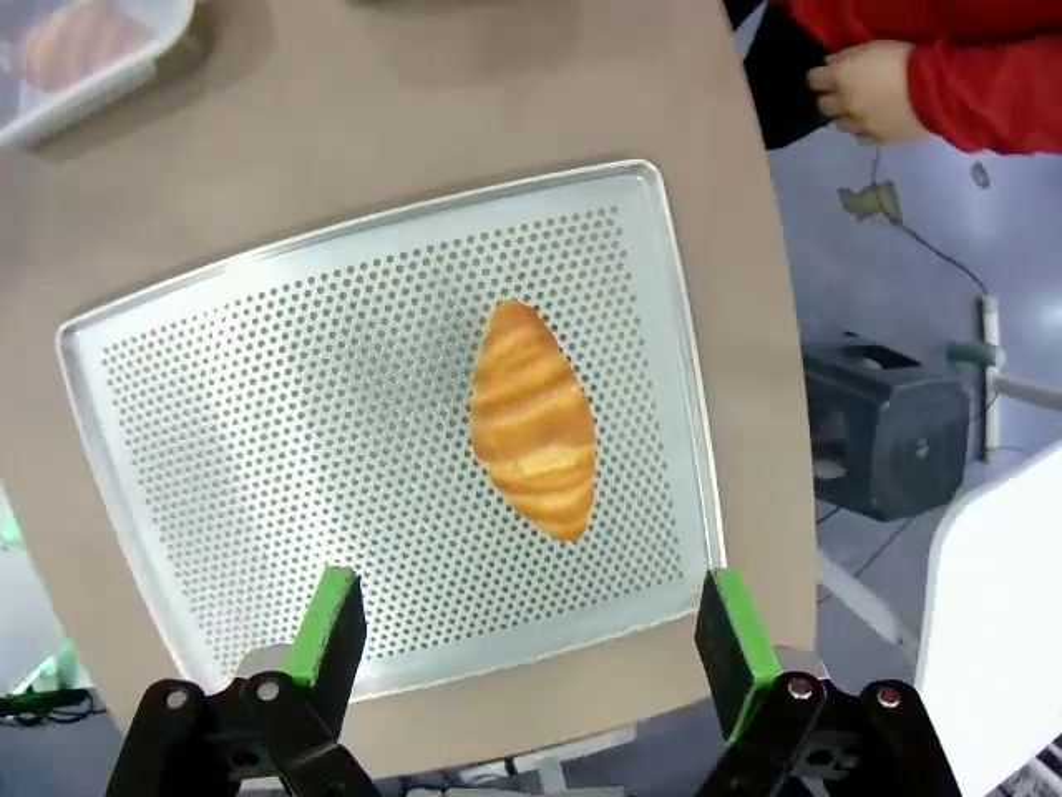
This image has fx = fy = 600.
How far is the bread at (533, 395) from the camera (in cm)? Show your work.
True size ≈ 12.3 cm
Edges: (533, 309), (533, 522)
Apparent size = 522 − 309 = 213 px
Distance from the camera = focal length × true size ÷ apparent size = 600 × 12.3 ÷ 213 = 34.6 cm
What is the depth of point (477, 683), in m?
0.41
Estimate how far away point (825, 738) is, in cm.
8.0
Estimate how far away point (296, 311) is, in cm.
33.9
